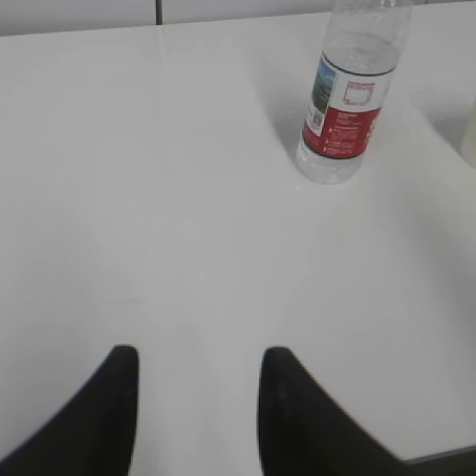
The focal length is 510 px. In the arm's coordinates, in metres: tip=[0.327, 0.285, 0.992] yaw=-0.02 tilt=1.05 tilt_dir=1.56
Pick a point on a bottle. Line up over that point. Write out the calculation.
Bottle: at (349, 99)
Going straight down, the gripper lands: below the image
Offset right in the image ≈ 0.116 m
Offset up in the image ≈ 0.295 m
Image right, in the arm's axes = (cos(yaw), sin(yaw)) = (cos(-0.02), sin(-0.02)) = (1.000, -0.020)
Image up, in the arm's axes = (-sin(yaw), cos(yaw)) = (0.020, 1.000)
Move = offset right · image right + offset up · image up = 0.116 · (1.000, -0.020) + 0.295 · (0.020, 1.000) = (0.122, 0.293) m
Goal = tip + move = (0.327, 0.285) + (0.122, 0.293) = (0.449, 0.578) m
Distance to move = √(0.122² + 0.293²) = 0.317 m
Already lined up (within 0.02 m)? 0.317 ≥ 0.02, so no
